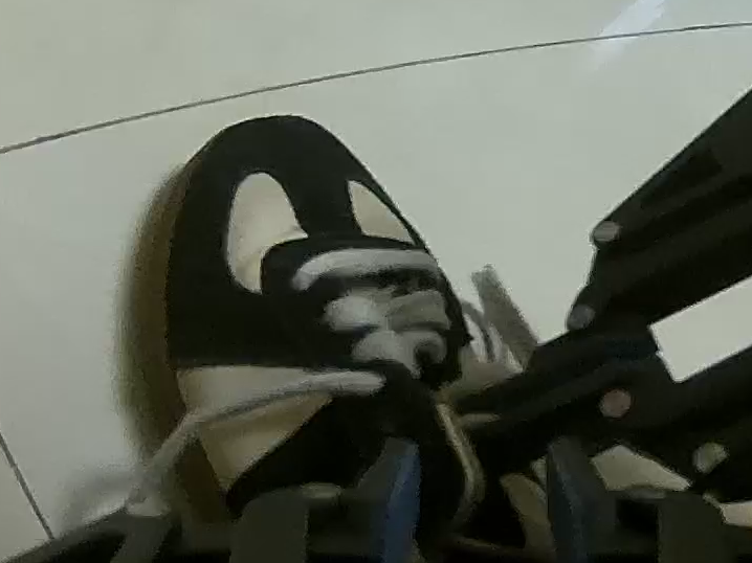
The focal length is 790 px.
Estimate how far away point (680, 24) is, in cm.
63.7
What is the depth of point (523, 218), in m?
0.376
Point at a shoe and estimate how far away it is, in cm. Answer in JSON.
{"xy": [309, 301], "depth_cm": 21.0}
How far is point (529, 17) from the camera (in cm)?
47.7
